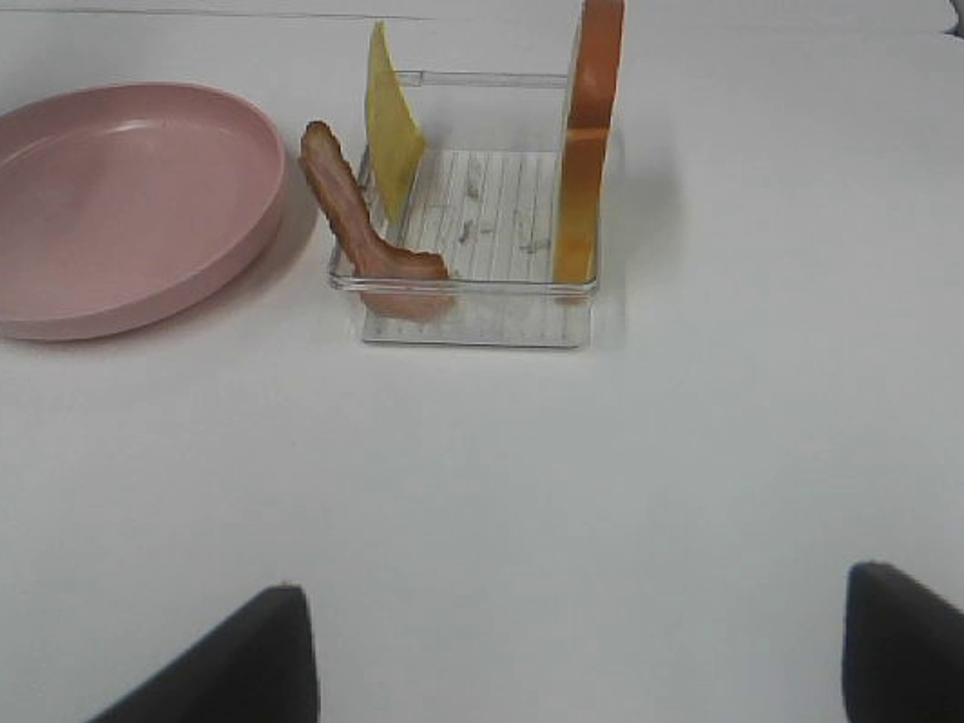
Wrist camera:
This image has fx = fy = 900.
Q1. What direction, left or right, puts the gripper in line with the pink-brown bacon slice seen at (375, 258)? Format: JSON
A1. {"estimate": "left"}

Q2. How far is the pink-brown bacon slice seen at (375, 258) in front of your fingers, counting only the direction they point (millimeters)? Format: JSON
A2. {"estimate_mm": 347}

